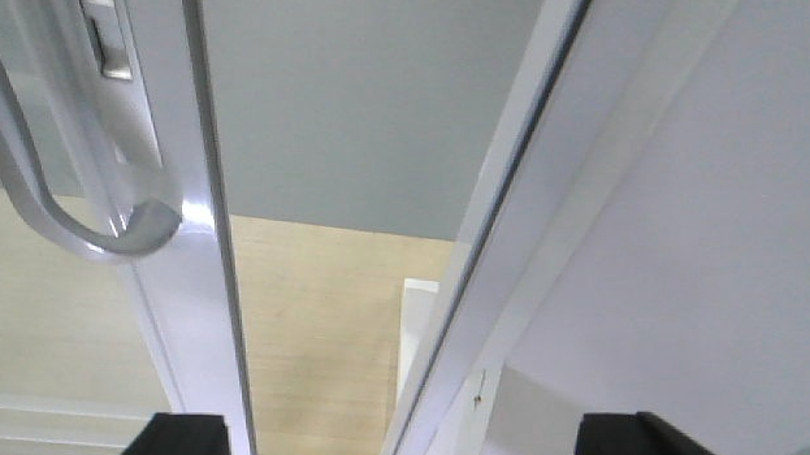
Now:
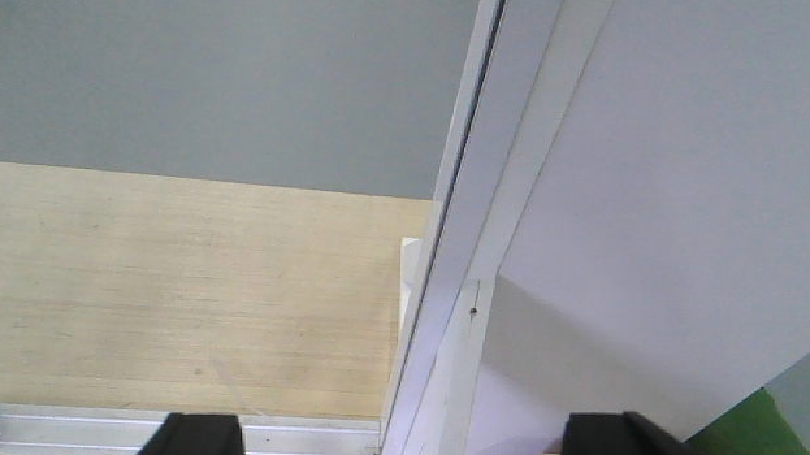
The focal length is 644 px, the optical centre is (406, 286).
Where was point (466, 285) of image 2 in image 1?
[471, 374]
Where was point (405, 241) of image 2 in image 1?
[407, 282]
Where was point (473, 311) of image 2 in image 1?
[478, 399]
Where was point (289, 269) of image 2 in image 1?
[289, 307]
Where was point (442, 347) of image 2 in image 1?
[444, 425]
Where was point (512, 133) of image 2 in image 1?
[528, 250]
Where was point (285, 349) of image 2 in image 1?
[282, 390]
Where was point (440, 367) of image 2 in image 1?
[440, 444]
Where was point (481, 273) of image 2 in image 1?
[487, 362]
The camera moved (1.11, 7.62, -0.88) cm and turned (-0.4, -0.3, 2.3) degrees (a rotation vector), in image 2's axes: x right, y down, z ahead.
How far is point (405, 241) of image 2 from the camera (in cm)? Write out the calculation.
Same point in image 1: (407, 282)
Lens distortion: small
Corrected for the turn = (407, 282) rotated by (0.4, 0.3, -2.3) degrees = (410, 277)
Shift in y = 277 - 241 = 36 px
Pixels from centre = 277 - 286 = -9 px
Depth = (focal length · move down - pixels from centre · move ahead) / shift = (644 · 7.62 - (-9) · (-0.88)) / 36 = (4907.28 - 7.92) / 36 = 4899.36 / 36 = 136.1 cm
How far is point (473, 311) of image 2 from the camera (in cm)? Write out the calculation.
Same point in image 1: (478, 399)
Lens distortion: small
Corrected for the turn = (478, 399) rotated by (0.4, 0.3, -2.3) degrees = (486, 391)
Shift in y = 391 - 311 = 80 px
Pixels from centre = 391 - 286 = 105 px
Depth = (focal length · move down - pixels from centre · move ahead) / shift = (644 · 7.62 - 105 · (-0.88)) / 80 = (4907.28 - (-92.4)) / 80 = 4999.68 / 80 = 62.5 cm
